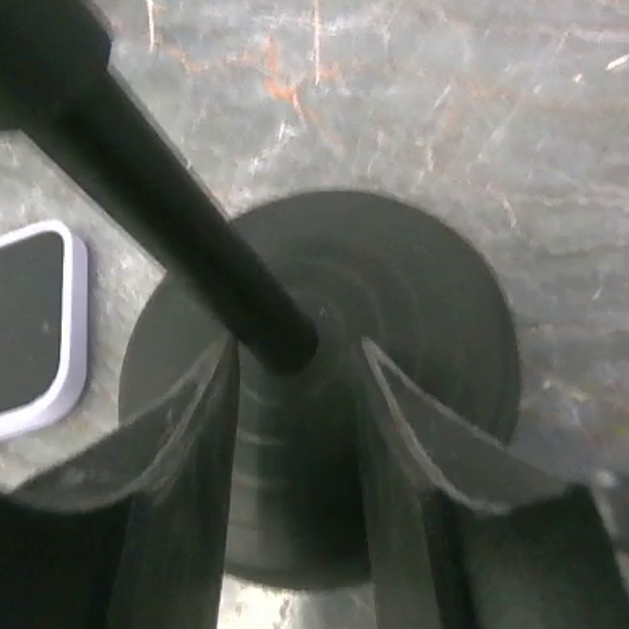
[INFO] fingertip-to-thin black stem at 34,59 distance: 9.6 centimeters.
